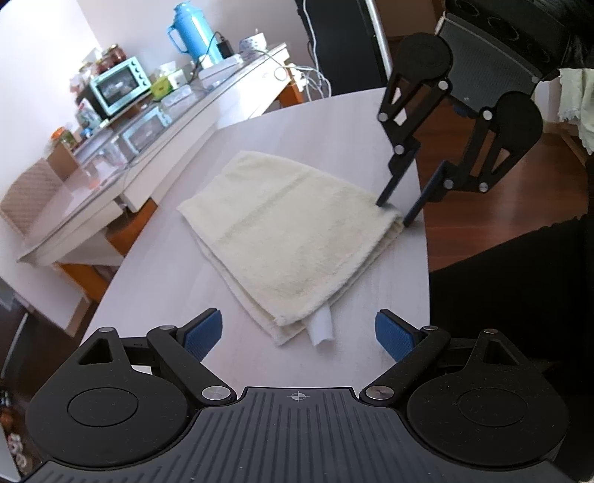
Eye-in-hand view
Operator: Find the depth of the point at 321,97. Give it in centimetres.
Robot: 110.7 cm.
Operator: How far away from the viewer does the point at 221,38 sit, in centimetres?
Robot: 74.7 cm.
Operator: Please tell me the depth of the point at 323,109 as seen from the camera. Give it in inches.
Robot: 17.4 in.
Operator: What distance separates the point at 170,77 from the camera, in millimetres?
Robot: 876 mm.
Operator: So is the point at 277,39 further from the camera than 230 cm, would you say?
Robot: No.
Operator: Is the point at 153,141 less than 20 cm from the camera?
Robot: No.
